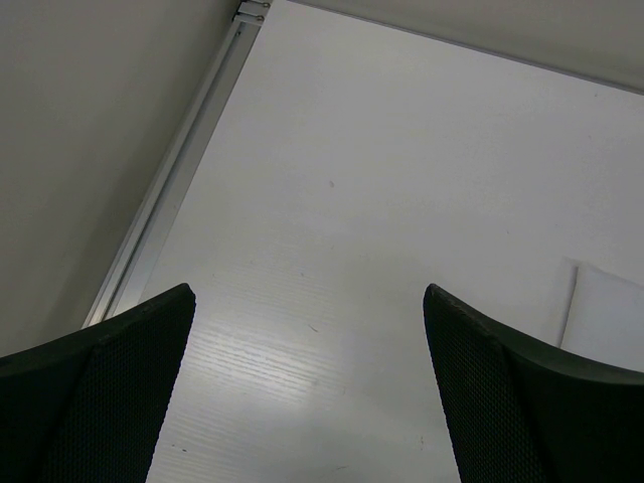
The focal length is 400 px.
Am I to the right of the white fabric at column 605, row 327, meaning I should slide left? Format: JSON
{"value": false}
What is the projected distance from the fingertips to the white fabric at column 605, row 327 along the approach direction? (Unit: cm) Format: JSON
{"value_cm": 12.4}
